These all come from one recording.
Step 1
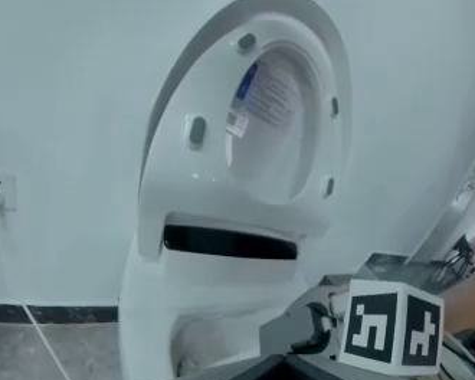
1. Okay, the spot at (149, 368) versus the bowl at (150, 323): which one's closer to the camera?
The spot at (149, 368).
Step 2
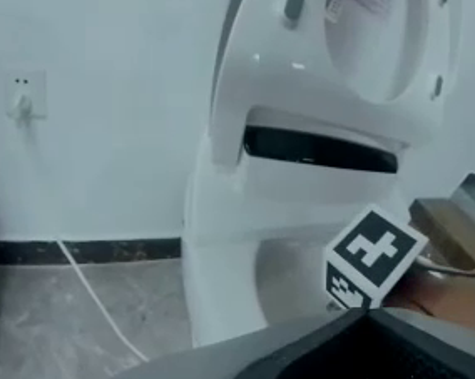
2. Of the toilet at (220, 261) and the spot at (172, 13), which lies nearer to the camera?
The toilet at (220, 261).
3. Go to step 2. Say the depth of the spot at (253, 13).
24.4 centimeters.
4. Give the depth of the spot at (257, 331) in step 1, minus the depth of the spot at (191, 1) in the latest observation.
6.2 centimeters.
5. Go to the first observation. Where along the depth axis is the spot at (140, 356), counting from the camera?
23.8 centimeters.
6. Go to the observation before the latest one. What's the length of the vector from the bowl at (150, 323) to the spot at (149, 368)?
7.8 centimeters.
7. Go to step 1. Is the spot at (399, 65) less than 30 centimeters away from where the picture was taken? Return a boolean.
False
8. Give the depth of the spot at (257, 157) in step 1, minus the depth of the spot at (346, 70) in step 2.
8.9 centimeters.
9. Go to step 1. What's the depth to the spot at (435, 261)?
234.7 centimeters.
